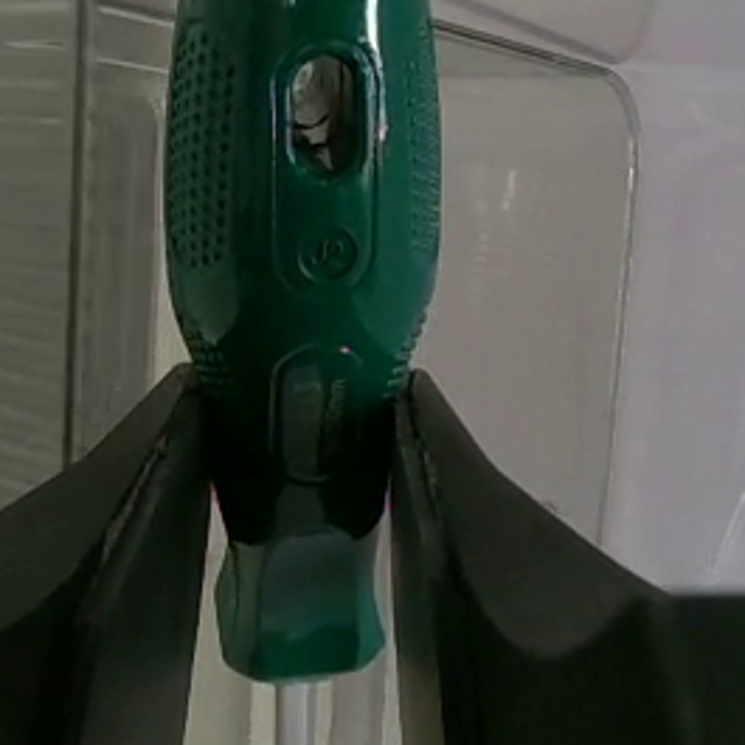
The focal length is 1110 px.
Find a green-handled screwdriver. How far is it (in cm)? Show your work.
Position in the image: (305, 74)
Edges: (172, 295), (428, 295)
Size in the image = 428 - 172 = 256 px
Real size ≈ 2.8 cm
Distance = focal length * real size / size in the image = 1110 * 2.8 / 256 = 12.1 cm
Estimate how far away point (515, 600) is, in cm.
7.2
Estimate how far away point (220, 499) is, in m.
0.13
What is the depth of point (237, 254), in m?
0.12
